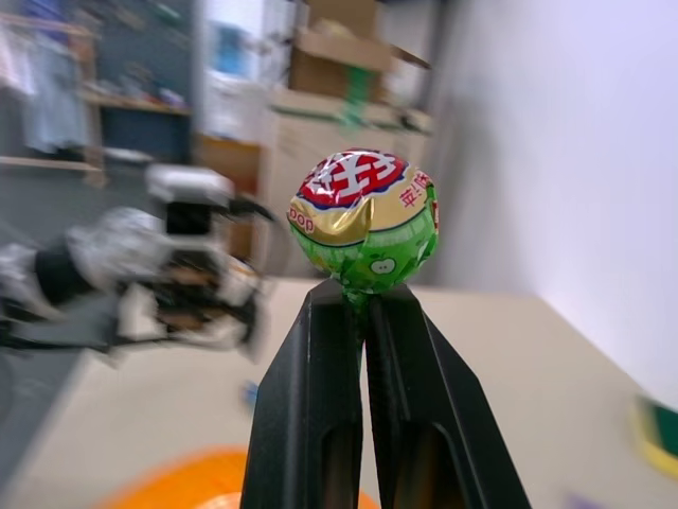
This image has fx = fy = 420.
Is pixel (147, 231) or pixel (298, 240) the nearer one?
Answer:
pixel (298, 240)
In this picture, how far from the camera is the green-wrapped lollipop at (364, 217)?
Answer:
7.2 centimeters
Depth comparison between pixel (99, 244) and pixel (369, 212): which is farther?
Answer:
pixel (99, 244)
the depth at pixel (259, 442)?
Answer:
6.1 centimeters
I'd like the distance from the camera to pixel (193, 285).
Answer:
31.3 centimeters
What's the distance to pixel (340, 246) from the camera position?
Answer:
7.3 centimeters
How far is pixel (340, 246) from the green-wrapped lollipop at (364, 217)?
Answer:
0.7 centimeters
Judging from the image, how far is pixel (147, 231) from pixel (193, 285)?
Answer:
5.1 centimeters
